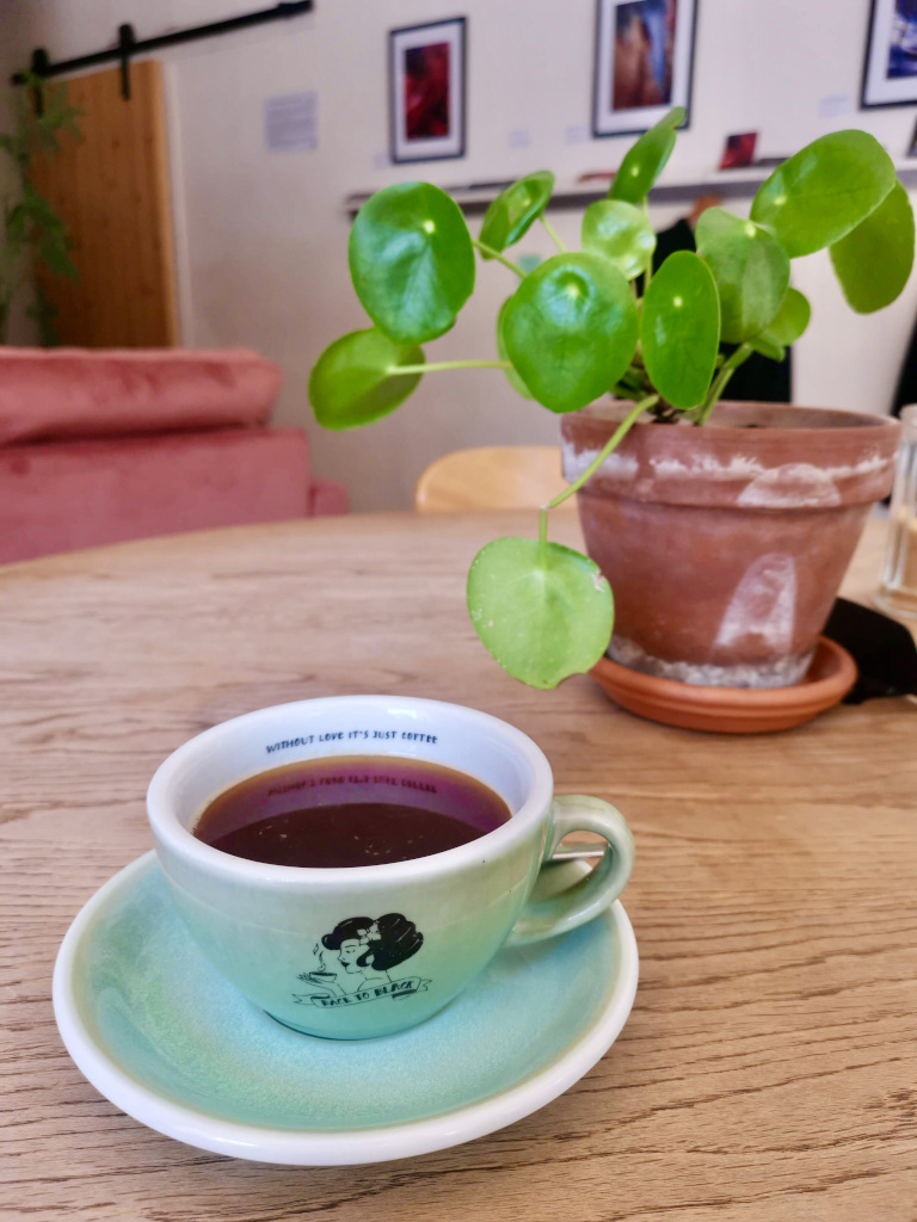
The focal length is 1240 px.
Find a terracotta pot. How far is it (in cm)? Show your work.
Position in the image: (727, 531)
Edges: (615, 598), (899, 431)
Apparent span = √((899 − 615)² + (598 − 431)²) = 329 px
Real span ≈ 12.6 cm
Distance = focal length × real span ÷ apparent span = 1240 × 12.6 ÷ 329 = 47.5 cm
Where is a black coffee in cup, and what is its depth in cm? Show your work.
Position in the image: (350, 812)
Edges: (196, 824), (504, 804)
Apparent span = √((504 − 196)² + (824 − 804)²) = 309 px
Real span ≈ 8.6 cm
Distance = focal length × real span ÷ apparent span = 1240 × 8.6 ÷ 309 = 34.5 cm
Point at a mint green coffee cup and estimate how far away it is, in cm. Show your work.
Position in the image: (374, 902)
Edges: (165, 876), (631, 858)
Apparent span = √((631 − 165)² + (876 − 858)²) = 466 px
Real span ≈ 11.6 cm
Distance = focal length × real span ÷ apparent span = 1240 × 11.6 ÷ 466 = 30.9 cm
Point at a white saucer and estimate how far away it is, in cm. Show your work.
Position in the image: (308, 1078)
Edges: (59, 1024), (607, 1049)
Apparent span = √((607 − 59)² + (1049 − 1024)²) = 549 px
Real span ≈ 13.7 cm
Distance = focal length × real span ÷ apparent span = 1240 × 13.7 ÷ 549 = 30.9 cm
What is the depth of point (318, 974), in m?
0.302
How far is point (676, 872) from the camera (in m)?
0.394
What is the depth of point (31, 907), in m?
0.373
